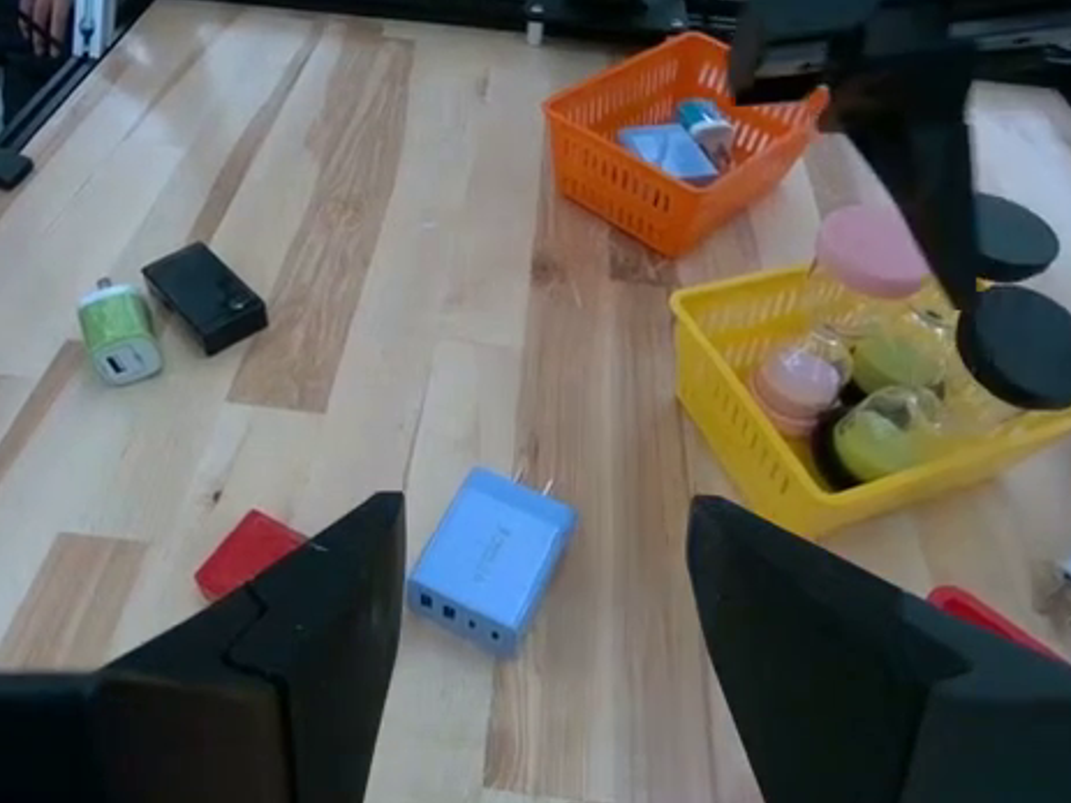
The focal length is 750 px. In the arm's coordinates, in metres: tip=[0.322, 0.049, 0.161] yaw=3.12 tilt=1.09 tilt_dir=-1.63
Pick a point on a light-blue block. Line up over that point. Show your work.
Light-blue block: at (489, 558)
Where the gripper would land: below the picture
Offset right in the picture ~ 0.003 m
Offset up in the picture ~ 0.078 m
Picture right, in the arm's axes = (cos(yaw), sin(yaw)) = (cos(3.12), sin(3.12)) = (-1.000, 0.022)
Picture up, in the arm's axes = (-sin(yaw), cos(yaw)) = (-0.022, -1.000)
Move = offset right * picture right + offset up * picture up = 0.003 * (-1.000, 0.022) + 0.078 * (-0.022, -1.000) = (-0.005, -0.078) m
New position = tip + move = (0.322, 0.049) + (-0.005, -0.078) = (0.317, -0.029) m
Length of the move = sqrt((-0.005)**2 + (-0.078)**2) = 0.078 m
Lined up already (within 0.02 m)? 0.078 >= 0.02, so no
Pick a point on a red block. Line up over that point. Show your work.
Red block: at (262, 540)
Where the gripper would land: below the picture
Offset right in the picture ~ -0.081 m
Offset up in the picture ~ 0.088 m
Picture right, in the arm's axes = (cos(yaw), sin(yaw)) = (cos(3.12), sin(3.12)) = (-1.000, 0.022)
Picture up, in the arm's axes = (-sin(yaw), cos(yaw)) = (-0.022, -1.000)
Move = offset right * picture right + offset up * picture up = -0.081 * (-1.000, 0.022) + 0.088 * (-0.022, -1.000) = (0.079, -0.090) m
New position = tip + move = (0.322, 0.049) + (0.079, -0.090) = (0.401, -0.041) m
Length of the move = sqrt(0.079**2 + (-0.090)**2) = 0.120 m
Lined up already (within 0.02 m)? 0.120 >= 0.02, so no
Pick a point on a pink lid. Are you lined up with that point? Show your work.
Pink lid: at (870, 255)
Where the gripper would land: below the picture
Offset right in the picture ~ 0.139 m
Offset up in the picture ~ 0.164 m
Picture right, in the arm's axes = (cos(yaw), sin(yaw)) = (cos(3.12), sin(3.12)) = (-1.000, 0.022)
Picture up, in the arm's axes = (-sin(yaw), cos(yaw)) = (-0.022, -1.000)
Move = offset right * picture right + offset up * picture up = 0.139 * (-1.000, 0.022) + 0.164 * (-0.022, -1.000) = (-0.143, -0.161) m
New position = tip + move = (0.322, 0.049) + (-0.143, -0.161) = (0.179, -0.112) m
Length of the move = sqrt((-0.143)**2 + (-0.161)**2) = 0.215 m
Lined up (within 0.02 m)? 0.215 >= 0.02, so no
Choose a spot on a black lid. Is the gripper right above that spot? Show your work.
Black lid: at (1023, 343)
Where the gripper would land: below the picture
Offset right in the picture ~ 0.176 m
Offset up in the picture ~ 0.120 m
Picture right, in the arm's axes = (cos(yaw), sin(yaw)) = (cos(3.12), sin(3.12)) = (-1.000, 0.022)
Picture up, in the arm's axes = (-sin(yaw), cos(yaw)) = (-0.022, -1.000)
Move = offset right * picture right + offset up * picture up = 0.176 * (-1.000, 0.022) + 0.120 * (-0.022, -1.000) = (-0.179, -0.116) m
New position = tip + move = (0.322, 0.049) + (-0.179, -0.116) = (0.143, -0.067) m
Length of the move = sqrt((-0.179)**2 + (-0.116)**2) = 0.213 m
Lined up (within 0.02 m)? 0.213 >= 0.02, so no
